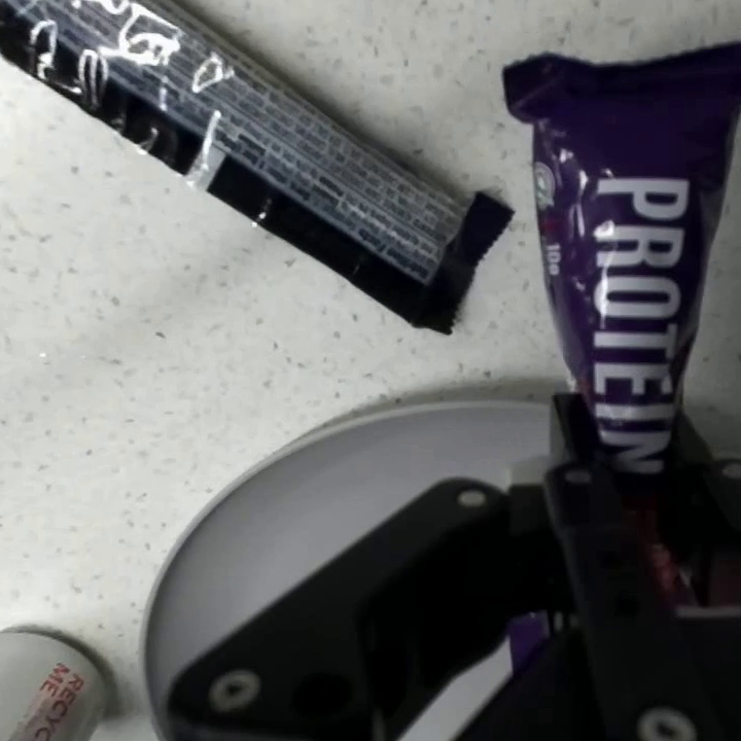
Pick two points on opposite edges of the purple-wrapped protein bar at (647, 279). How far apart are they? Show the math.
True size ≈ 7.3 cm
Endpoints: (634, 64), (660, 471)
Size in pixels = sqrt((660 - 634)^2 + (471 - 64)^2) = 408 px
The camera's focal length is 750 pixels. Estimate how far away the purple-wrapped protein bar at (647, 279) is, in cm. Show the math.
Distance from the camera = focal length * true size / size in pixels = 750 * 7.3 / 408 = 13.4 cm
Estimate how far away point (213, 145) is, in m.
0.201
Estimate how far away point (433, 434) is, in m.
0.252
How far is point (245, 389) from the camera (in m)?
0.254
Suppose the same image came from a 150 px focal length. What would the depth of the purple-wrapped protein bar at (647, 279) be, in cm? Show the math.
Distance from the camera = focal length * true size / size in pixels = 150 * 7.3 / 408 = 2.7 cm
